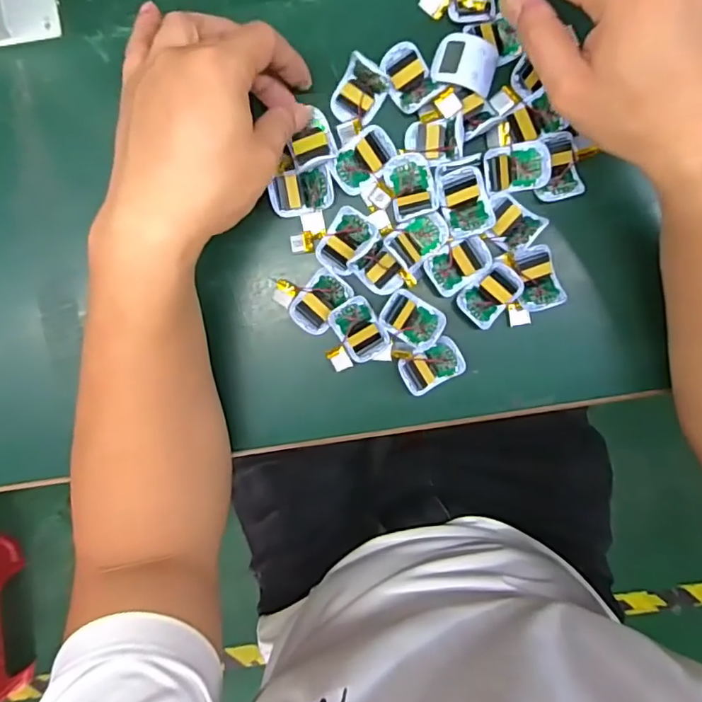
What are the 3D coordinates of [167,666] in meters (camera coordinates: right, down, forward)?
(-0.097, 0.166, 0.288)

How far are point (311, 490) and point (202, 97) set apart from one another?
37.0cm

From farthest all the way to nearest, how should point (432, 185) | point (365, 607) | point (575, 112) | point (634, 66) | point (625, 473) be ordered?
1. point (625, 473)
2. point (365, 607)
3. point (432, 185)
4. point (575, 112)
5. point (634, 66)

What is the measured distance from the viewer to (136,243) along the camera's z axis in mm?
269

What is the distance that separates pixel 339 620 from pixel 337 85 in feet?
1.227

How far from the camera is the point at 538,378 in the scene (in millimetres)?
391

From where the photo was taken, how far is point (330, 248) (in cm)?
37.0

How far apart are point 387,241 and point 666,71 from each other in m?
0.172

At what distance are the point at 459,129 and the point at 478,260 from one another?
0.272 ft

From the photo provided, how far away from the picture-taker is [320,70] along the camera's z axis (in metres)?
0.365

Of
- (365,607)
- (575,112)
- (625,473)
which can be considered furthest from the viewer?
(625,473)

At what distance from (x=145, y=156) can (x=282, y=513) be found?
1.219 ft

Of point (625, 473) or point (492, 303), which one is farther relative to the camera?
point (625, 473)

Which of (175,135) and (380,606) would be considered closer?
(175,135)

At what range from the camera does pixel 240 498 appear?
1.822 feet

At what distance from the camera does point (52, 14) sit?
0.360 metres

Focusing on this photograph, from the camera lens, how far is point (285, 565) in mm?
541

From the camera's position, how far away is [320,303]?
373 millimetres

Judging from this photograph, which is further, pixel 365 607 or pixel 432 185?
pixel 365 607

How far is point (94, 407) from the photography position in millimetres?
311

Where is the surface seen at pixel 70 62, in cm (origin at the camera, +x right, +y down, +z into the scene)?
(-18.6, -19.1, 36.3)

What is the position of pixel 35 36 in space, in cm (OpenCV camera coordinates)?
(-20.8, -20.7, 36.1)
